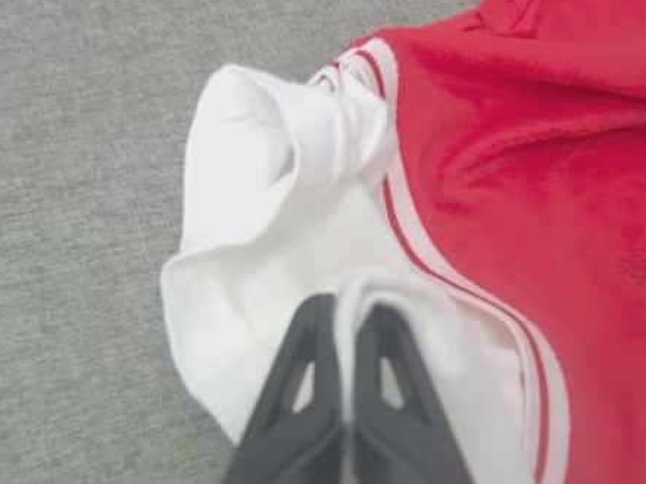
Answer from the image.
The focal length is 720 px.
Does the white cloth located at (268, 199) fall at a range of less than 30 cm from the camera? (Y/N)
Y.

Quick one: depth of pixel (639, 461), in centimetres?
Approximately 17 cm.

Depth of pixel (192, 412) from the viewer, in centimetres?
Approximately 17 cm.

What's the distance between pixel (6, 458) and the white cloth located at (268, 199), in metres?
Approximately 0.08 m.

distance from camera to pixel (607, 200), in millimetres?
Approximately 205 mm.

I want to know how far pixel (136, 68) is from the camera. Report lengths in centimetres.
Approximately 20 cm.

